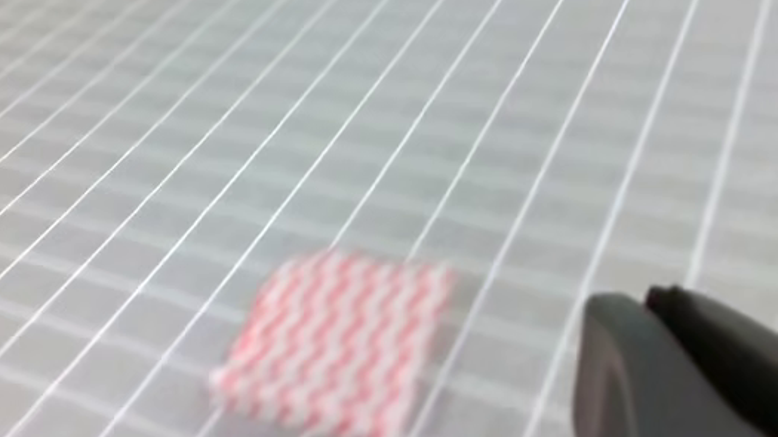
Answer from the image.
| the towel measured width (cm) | 10.3 |
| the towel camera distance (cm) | 47.6 |
